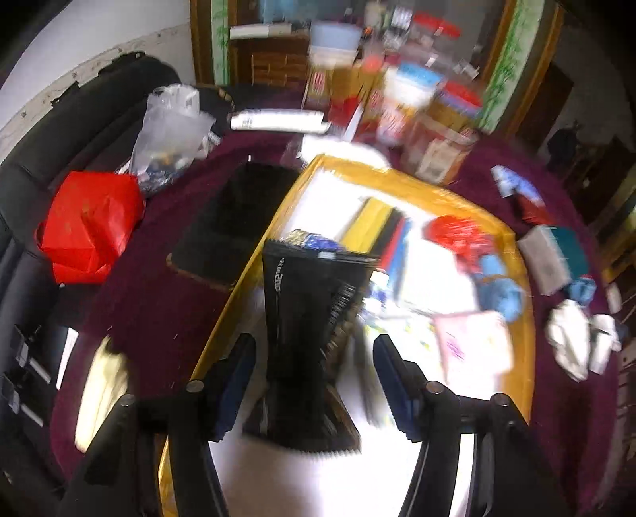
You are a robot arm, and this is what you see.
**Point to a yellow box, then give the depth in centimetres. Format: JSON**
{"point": [398, 175], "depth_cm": 21.8}

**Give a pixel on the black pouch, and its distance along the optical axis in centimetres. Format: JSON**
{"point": [306, 326], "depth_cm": 13.5}

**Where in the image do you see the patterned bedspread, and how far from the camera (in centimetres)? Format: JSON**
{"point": null, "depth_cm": null}

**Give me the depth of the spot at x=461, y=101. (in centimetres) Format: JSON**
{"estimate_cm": 18.7}

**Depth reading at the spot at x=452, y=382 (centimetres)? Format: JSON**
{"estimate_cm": 14.1}

